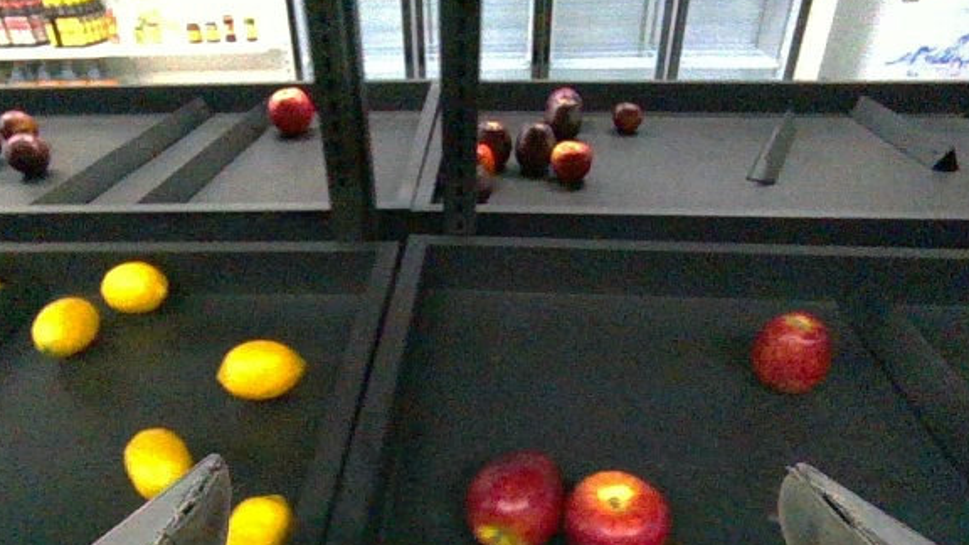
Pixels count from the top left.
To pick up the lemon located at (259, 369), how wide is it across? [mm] Roughly 90 millimeters
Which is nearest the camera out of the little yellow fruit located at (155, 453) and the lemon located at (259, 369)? The little yellow fruit
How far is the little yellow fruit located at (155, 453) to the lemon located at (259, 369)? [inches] Roughly 5.6 inches
